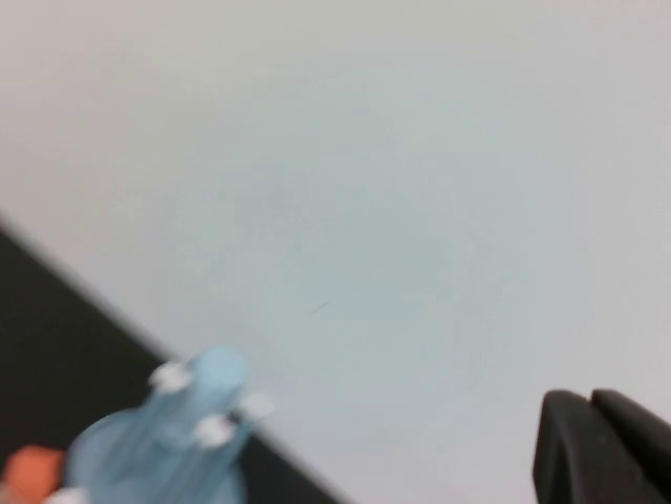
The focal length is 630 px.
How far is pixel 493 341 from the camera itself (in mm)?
649

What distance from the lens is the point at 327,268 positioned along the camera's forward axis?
2.258 feet

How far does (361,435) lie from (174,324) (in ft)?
0.849

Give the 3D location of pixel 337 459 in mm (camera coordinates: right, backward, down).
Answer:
(12, -734, 231)

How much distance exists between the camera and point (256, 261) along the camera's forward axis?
71.4 cm

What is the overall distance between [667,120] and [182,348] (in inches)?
22.43

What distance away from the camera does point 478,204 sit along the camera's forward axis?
2.056ft

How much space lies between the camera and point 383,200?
0.654 metres

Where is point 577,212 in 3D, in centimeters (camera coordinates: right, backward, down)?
(23.6, -60.1, -4.4)

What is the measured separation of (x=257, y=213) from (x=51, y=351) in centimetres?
26.1

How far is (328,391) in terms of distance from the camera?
72.1cm

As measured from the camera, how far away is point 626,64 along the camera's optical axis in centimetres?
56.3

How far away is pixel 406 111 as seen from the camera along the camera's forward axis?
628mm

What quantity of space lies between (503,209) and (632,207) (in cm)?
11.3

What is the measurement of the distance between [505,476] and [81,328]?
494 millimetres

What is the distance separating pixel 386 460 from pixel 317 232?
0.269 m

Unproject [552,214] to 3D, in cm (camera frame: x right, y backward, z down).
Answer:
(21.5, -60.8, -4.3)

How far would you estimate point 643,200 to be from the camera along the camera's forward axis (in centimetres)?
58.3
